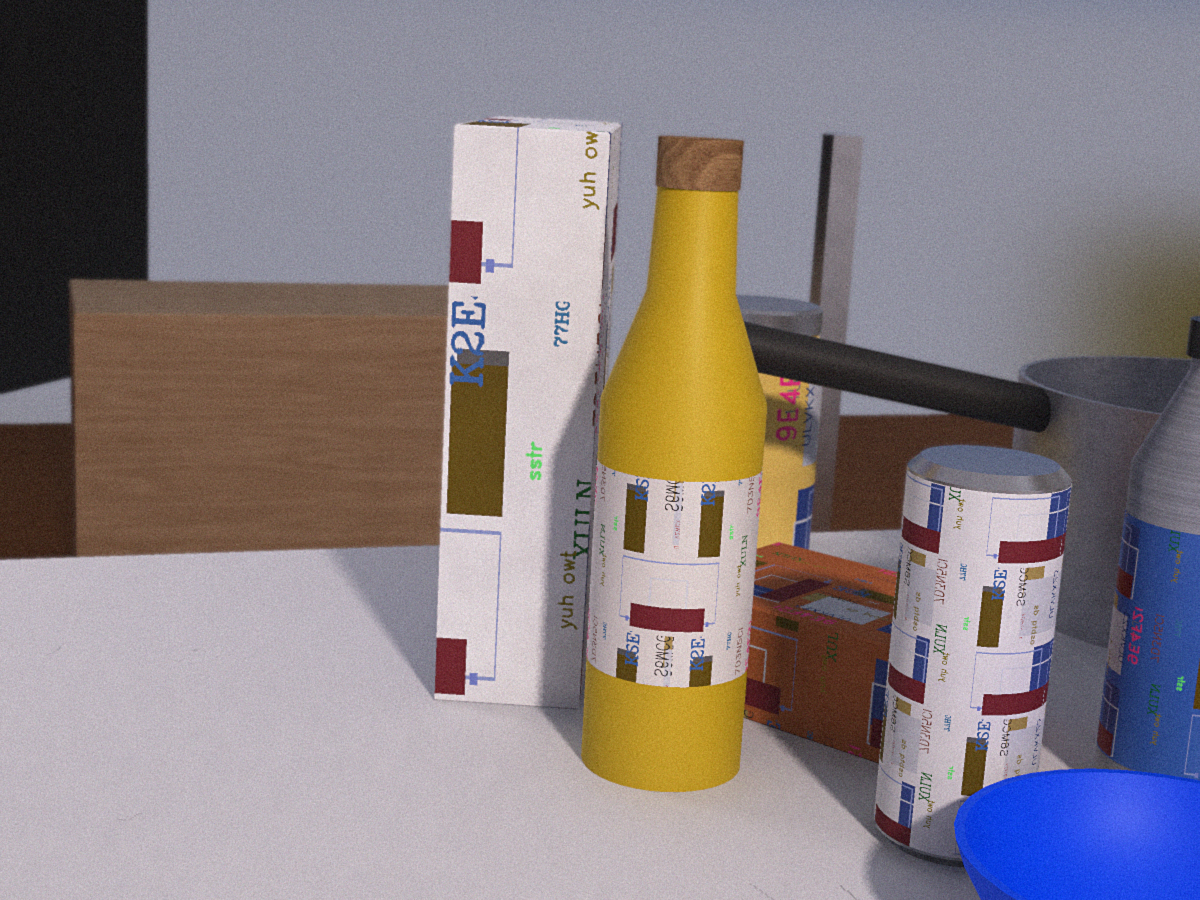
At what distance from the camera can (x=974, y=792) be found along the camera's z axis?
0.56 metres

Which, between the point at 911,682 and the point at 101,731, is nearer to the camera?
the point at 911,682

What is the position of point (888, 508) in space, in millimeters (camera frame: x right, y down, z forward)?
(762, 154, 4493)

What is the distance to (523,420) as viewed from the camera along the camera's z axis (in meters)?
0.66

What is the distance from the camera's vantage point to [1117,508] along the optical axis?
0.79 metres

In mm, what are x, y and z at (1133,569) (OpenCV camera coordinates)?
(192, 43, 612)

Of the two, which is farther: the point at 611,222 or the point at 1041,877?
the point at 611,222

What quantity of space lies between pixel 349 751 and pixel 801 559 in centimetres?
22.5

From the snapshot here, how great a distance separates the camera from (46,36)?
5338 millimetres

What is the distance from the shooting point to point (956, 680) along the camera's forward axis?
0.55 m

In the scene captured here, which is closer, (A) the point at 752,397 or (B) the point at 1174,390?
(A) the point at 752,397

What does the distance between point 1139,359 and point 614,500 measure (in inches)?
17.92

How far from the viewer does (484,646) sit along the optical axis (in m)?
0.68

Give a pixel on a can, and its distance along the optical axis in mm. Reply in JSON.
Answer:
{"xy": [968, 636], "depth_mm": 545}

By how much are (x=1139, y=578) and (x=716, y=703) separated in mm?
158

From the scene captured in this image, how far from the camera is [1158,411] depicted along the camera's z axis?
948mm

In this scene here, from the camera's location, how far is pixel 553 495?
669 millimetres

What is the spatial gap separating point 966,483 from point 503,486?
0.663 ft
